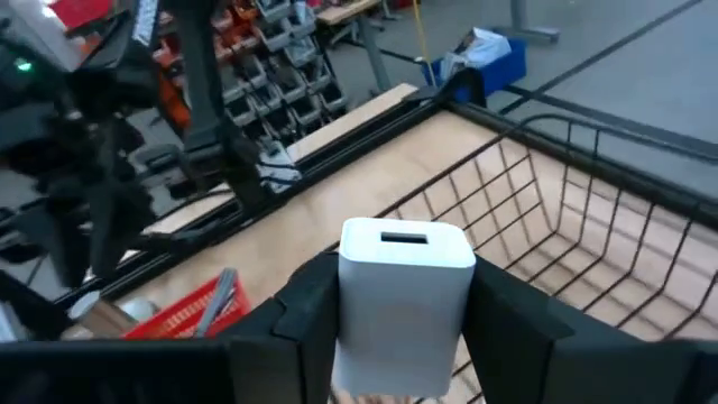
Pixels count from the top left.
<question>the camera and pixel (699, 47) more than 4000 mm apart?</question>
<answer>nope</answer>
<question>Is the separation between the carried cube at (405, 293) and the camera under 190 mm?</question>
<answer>yep</answer>
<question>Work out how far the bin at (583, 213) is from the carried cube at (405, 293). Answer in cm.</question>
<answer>~34.3 cm</answer>
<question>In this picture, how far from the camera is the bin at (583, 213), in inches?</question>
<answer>~14.1 in</answer>
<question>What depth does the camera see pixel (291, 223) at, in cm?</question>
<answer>~55.3 cm</answer>
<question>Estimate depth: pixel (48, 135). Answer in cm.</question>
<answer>~27.0 cm</answer>
